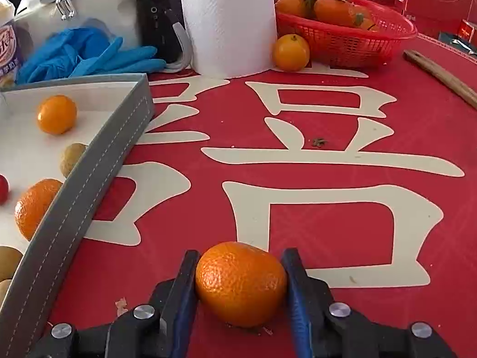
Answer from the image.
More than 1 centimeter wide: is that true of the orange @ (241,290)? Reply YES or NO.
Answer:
YES
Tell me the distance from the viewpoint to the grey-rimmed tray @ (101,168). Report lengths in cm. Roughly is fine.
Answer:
Approx. 15 centimeters
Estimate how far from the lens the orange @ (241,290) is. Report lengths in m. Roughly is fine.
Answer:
Approx. 0.09 meters
